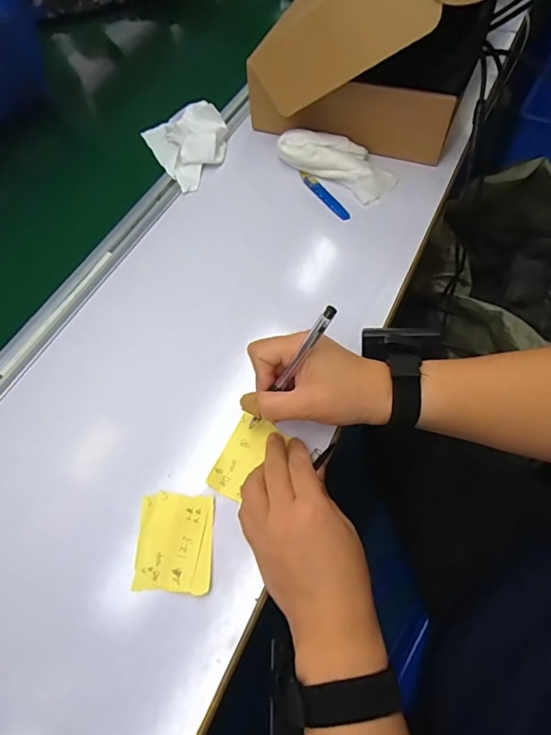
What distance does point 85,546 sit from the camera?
557 mm

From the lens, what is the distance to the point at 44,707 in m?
0.435

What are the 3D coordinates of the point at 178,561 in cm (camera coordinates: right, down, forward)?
(-7.6, 15.0, 34.3)

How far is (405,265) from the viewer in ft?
1.753

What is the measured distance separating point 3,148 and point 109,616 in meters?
0.765

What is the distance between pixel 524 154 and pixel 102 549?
1.359 meters

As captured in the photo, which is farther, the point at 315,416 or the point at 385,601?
the point at 385,601

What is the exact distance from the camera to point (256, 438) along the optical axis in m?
0.389

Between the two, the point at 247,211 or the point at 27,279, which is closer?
the point at 247,211

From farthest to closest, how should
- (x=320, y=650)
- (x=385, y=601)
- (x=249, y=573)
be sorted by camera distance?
(x=385, y=601) → (x=249, y=573) → (x=320, y=650)

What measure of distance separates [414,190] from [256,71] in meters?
0.239

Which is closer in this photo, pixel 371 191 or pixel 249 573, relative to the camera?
pixel 249 573

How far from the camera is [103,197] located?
2.926 ft

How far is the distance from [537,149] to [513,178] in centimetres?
49.3

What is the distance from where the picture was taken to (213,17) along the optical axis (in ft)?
2.914

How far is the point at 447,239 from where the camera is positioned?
776 millimetres

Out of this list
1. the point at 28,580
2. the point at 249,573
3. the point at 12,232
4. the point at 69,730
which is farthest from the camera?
the point at 12,232

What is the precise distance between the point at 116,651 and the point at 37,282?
706 mm

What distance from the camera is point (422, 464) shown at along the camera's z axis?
58.7 centimetres

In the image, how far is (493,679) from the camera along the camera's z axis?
27.0 cm

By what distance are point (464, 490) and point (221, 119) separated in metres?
0.585

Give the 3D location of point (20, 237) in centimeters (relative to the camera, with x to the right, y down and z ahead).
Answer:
(-49.3, -25.0, 85.1)

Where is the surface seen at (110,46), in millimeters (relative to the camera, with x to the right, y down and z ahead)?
(-392, -763, 1050)
